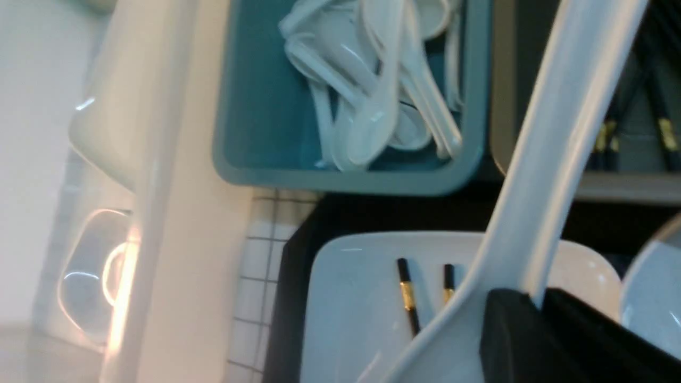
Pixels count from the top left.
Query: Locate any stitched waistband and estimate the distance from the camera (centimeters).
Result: Not in the image.
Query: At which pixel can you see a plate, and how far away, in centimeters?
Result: (362, 318), 39.6 centimeters
